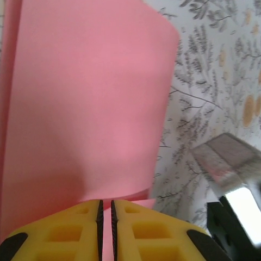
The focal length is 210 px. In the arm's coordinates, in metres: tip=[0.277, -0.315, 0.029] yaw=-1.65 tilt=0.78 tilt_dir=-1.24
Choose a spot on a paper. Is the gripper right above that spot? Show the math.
Paper: at (86, 98)
Going straight down, the gripper lands at: (86, 196)
Offset right in the picture ≈ 0.001 m
Offset up in the picture ≈ 0.048 m
Picture right, in the arm's axes = (cos(yaw), sin(yaw)) = (cos(-1.65), sin(-1.65)) = (-0.079, -0.997)
Picture up, in the arm's axes = (-sin(yaw), cos(yaw)) = (0.997, -0.079)
Move = offset right * picture right + offset up * picture up = 0.001 * (-0.079, -0.997) + 0.048 * (0.997, -0.079) = (0.048, -0.005) m
Goal = tip + move = (0.277, -0.315) + (0.048, -0.005) = (0.325, -0.320) m
Length of the move = sqrt(0.048^2 + (-0.005)^2) = 0.048 m
Lined up (within 0.02 m)? 0.048 >= 0.02, so no
